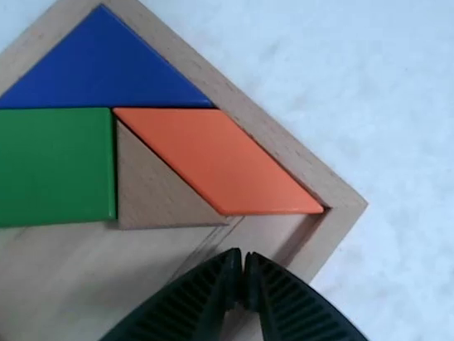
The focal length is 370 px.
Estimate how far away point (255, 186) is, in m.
0.119
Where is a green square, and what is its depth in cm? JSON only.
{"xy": [49, 166], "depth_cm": 10.9}
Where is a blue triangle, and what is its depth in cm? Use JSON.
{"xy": [98, 66], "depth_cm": 11.4}
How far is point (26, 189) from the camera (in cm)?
10.8
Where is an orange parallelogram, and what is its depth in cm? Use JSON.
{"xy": [221, 163], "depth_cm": 11.8}
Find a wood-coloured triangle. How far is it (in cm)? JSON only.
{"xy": [154, 195], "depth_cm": 11.5}
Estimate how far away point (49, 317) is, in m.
0.112
